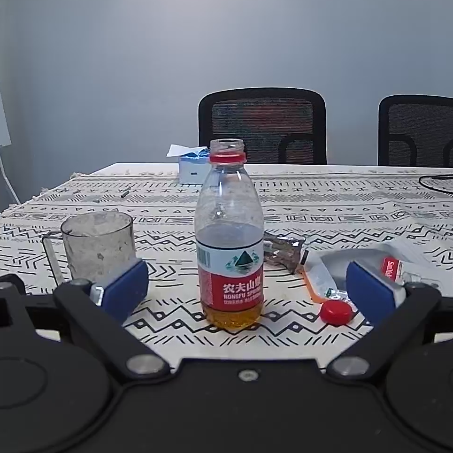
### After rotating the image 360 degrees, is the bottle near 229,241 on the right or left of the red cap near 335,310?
left

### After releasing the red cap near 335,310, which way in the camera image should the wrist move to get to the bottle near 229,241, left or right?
left

